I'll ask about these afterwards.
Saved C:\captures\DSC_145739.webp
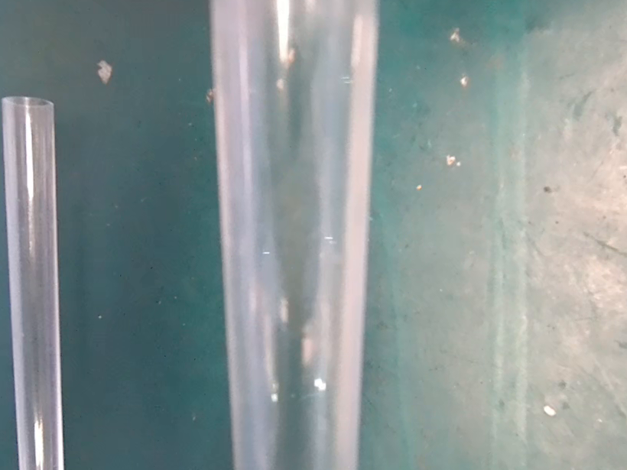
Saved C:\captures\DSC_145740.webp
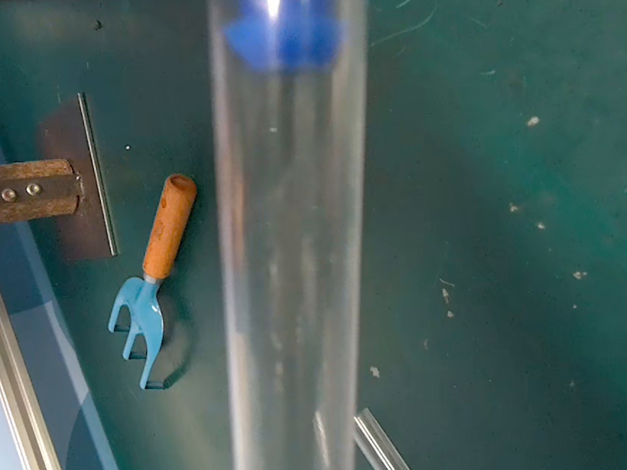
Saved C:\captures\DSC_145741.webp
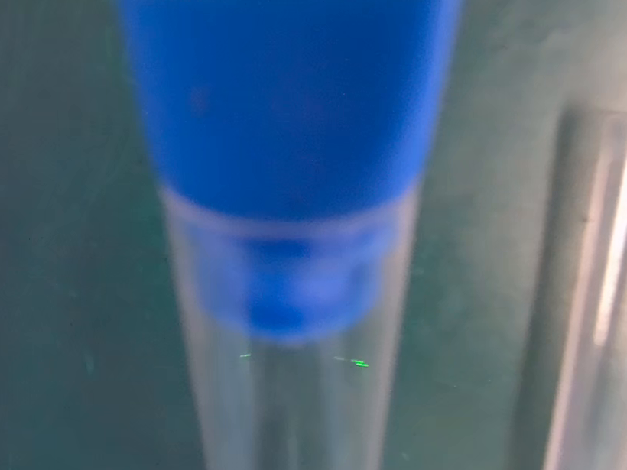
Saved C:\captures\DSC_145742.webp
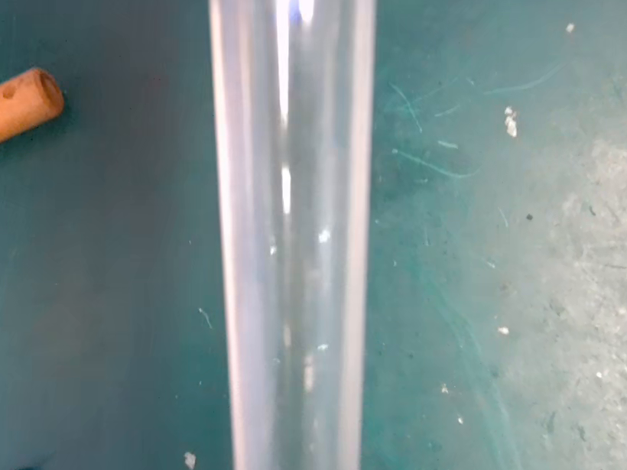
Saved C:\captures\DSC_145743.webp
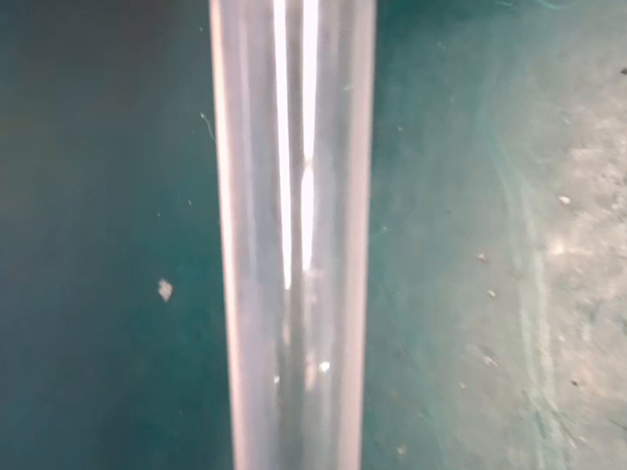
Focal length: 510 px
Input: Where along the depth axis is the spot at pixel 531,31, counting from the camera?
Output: 6.8 inches.
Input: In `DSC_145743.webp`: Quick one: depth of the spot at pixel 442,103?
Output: 6.9 inches.
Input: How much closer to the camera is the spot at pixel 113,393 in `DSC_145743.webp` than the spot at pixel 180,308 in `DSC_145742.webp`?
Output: 1.8 inches.
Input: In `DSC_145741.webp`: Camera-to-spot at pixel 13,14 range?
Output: 3.9 inches.
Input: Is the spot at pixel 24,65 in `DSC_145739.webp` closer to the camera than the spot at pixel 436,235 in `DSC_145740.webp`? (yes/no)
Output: Yes.
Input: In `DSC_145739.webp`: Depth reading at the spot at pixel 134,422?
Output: 6.8 inches.
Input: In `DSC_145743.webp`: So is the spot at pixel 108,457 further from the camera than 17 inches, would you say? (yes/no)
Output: No.
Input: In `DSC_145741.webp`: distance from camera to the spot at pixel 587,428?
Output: 4.5 inches.
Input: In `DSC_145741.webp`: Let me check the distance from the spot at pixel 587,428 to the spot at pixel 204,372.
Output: 3.4 inches.
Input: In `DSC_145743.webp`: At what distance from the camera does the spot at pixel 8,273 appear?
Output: 7.4 inches.
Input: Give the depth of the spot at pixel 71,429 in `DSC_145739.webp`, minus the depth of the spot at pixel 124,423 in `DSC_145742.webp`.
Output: -1.9 inches.
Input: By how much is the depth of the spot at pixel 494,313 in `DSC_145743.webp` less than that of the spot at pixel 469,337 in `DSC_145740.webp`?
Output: 2.3 inches.
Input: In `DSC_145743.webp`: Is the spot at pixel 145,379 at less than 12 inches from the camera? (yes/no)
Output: Yes.
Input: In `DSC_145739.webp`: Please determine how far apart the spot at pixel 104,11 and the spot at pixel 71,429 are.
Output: 5.3 inches.
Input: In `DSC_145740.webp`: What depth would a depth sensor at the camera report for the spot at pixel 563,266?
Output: 7.7 inches.
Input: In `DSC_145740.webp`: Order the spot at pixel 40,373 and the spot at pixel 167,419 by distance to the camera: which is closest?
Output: The spot at pixel 167,419.
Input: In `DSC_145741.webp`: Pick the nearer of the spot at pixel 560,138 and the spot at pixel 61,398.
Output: The spot at pixel 560,138.
